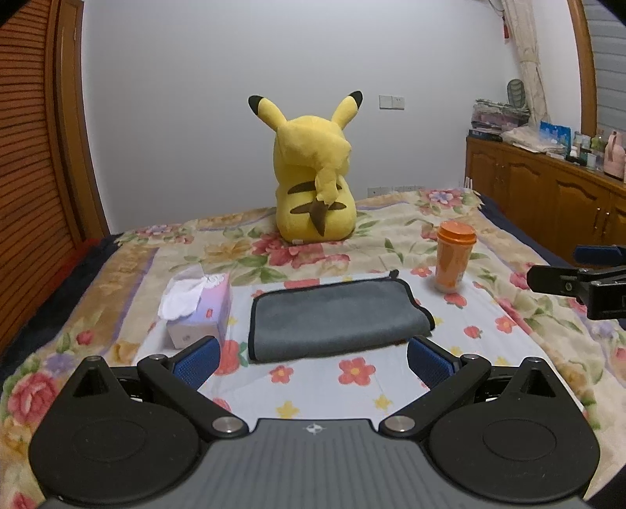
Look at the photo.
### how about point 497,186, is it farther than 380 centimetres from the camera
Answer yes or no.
No

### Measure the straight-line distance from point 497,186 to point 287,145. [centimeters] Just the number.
150.5

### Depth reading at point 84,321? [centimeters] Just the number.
49.0

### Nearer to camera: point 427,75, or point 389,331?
point 389,331

